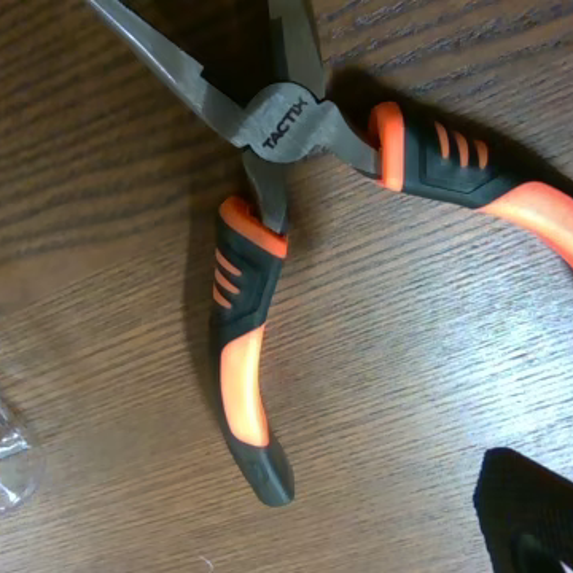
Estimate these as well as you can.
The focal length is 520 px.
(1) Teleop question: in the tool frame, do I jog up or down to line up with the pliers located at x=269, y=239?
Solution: up
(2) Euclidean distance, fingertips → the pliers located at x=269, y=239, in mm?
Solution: 49
